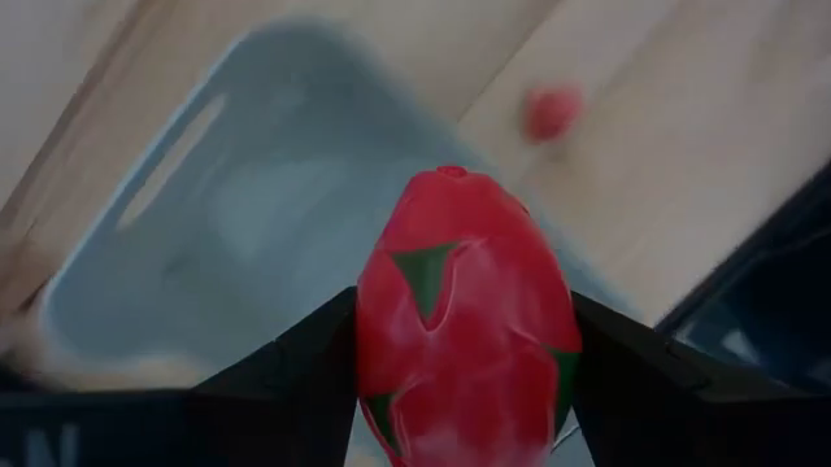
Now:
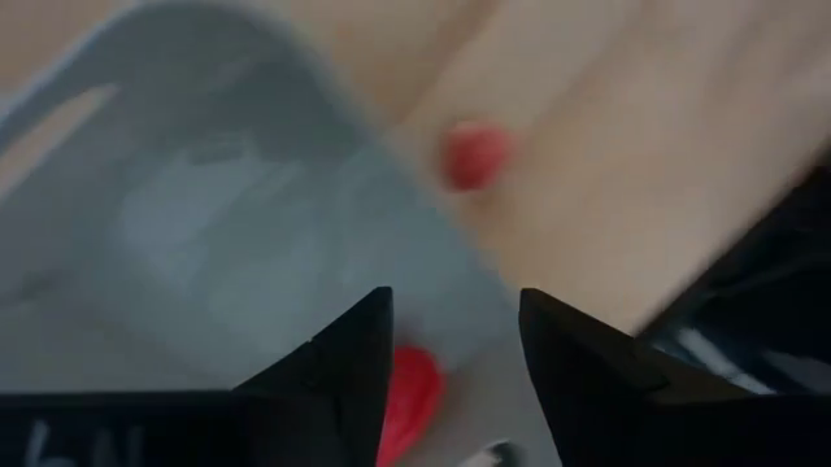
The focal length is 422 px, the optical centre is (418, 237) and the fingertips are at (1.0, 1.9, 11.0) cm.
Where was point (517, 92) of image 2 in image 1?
[586, 62]
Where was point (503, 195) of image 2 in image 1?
[573, 149]
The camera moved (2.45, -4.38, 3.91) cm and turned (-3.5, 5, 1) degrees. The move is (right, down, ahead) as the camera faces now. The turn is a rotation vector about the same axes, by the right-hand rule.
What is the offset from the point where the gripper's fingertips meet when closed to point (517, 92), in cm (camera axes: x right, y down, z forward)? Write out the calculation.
Same point in image 1: (586, 62)
Lens distortion: small
Corrected for the turn = (586, 62) rotated by (3.5, -5, -1) degrees = (545, 34)
Shift in y = 34 - 92 = -58 px
Pixels from centre = 34 - 237 = -203 px
Depth = (focal length · move down - pixels from centre · move ahead) / shift = (422 · (-4.38) - (-203) · 3.91) / (-58) = (-1848.36 - (-793.73)) / (-58) = -1054.63 / (-58) = 18.2 cm
Right of the camera = (x - centre x) · depth / focal length = (517 - 418) · 18.2 / 422 = 4.3 cm
Down from the camera = (y - centre y) · depth / focal length = (92 - 237) · 18.2 / 422 = -6.3 cm
Offset = (right, down, depth) - fingertips = (4.3, -6.3, 18.2) - (1.0, 1.9, 11.0) = (3.3, -8.2, 7.2) cm
Between the fingers? no
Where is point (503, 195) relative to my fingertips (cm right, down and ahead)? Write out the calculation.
Same point in image 1: (573, 149)
Lens distortion: small
Corrected for the turn = (573, 149) rotated by (3.5, -5, -1) degrees = (533, 122)
Shift in y = 122 - 195 = -73 px
Pixels from centre = 122 - 237 = -115 px
Depth = (focal length · move down - pixels from centre · move ahead) / shift = (422 · (-4.38) - (-115) · 3.91) / (-73) = (-1848.36 - (-449.65)) / (-73) = -1398.71 / (-73) = 19.2 cm
Right of the camera = (x - centre x) · depth / focal length = (503 - 418) · 19.2 / 422 = 3.9 cm
Down from the camera = (y - centre y) · depth / focal length = (195 - 237) · 19.2 / 422 = -1.9 cm
Offset = (right, down, depth) - fingertips = (3.9, -1.9, 19.2) - (1.0, 1.9, 11.0) = (2.9, -3.8, 8.2) cm
Between the fingers? no
